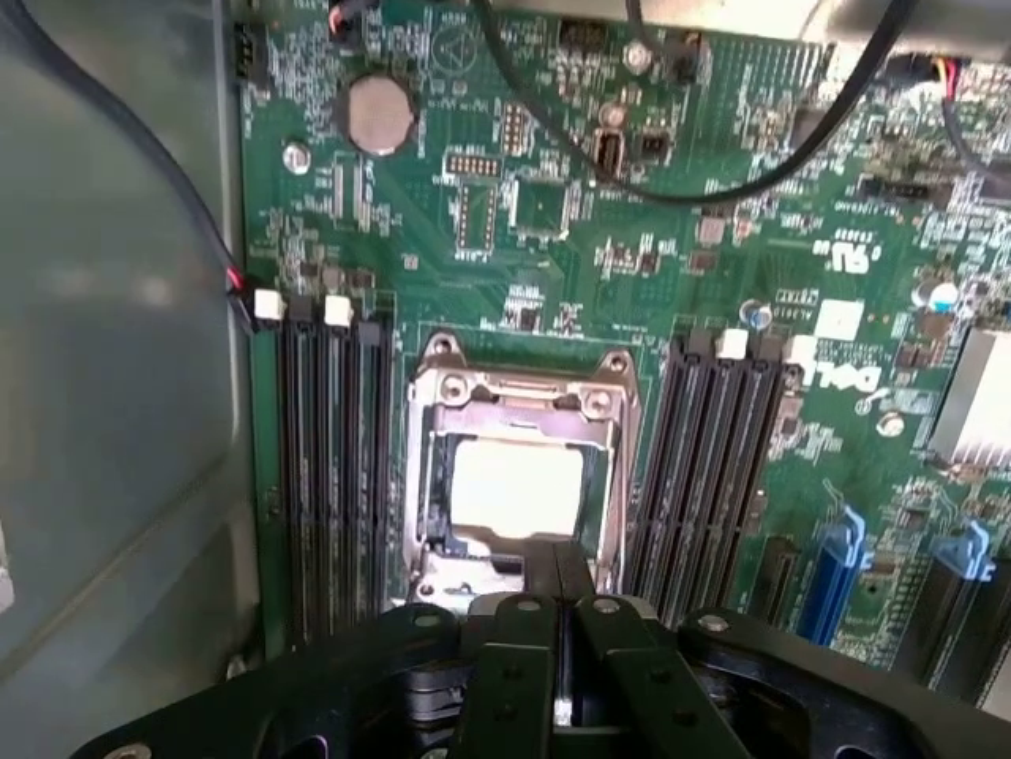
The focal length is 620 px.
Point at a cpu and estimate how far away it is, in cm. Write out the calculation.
Position in the image: (514, 483)
Endpoints: (451, 484), (580, 494)
Size in the image = √((580 - 451)² + (494 - 484)²) = 129 px
Actual size ≈ 4.4 cm
Depth = focal length · actual size / size in the image = 620 · 4.4 / 129 = 21.1 cm
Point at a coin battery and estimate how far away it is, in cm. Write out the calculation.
Position in the image: (381, 116)
Endpoints: (378, 70), (378, 155)
Size in the image = 155 - 70 = 85 px
Actual size ≈ 2.2 cm
Depth = focal length · actual size / size in the image = 620 · 2.2 / 85 = 16.0 cm
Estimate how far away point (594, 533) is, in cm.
21.9
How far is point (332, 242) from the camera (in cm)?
19.2
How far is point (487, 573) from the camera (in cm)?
22.2
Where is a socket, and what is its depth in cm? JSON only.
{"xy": [522, 381], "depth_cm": 19.9}
